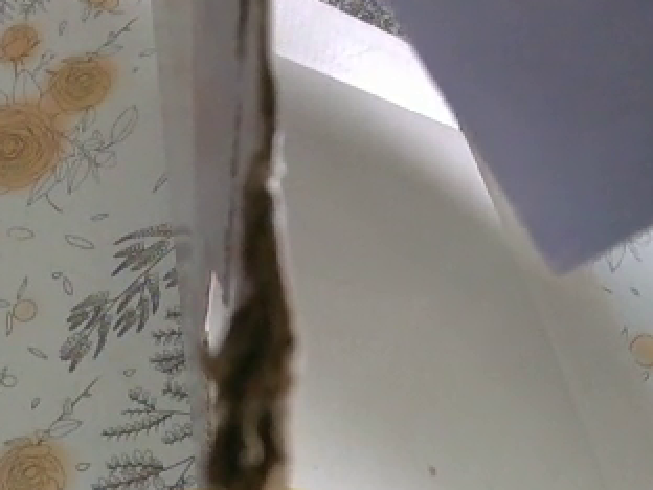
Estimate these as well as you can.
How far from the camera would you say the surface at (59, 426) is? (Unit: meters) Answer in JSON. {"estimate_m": 0.287}
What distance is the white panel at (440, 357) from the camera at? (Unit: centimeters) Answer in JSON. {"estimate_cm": 29.8}
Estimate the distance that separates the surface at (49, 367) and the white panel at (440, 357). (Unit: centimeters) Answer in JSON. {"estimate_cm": 14.4}
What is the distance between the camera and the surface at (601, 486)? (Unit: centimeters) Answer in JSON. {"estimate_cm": 29.7}
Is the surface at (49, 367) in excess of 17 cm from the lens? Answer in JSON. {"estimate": true}
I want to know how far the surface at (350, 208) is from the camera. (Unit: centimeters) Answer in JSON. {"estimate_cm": 31.6}
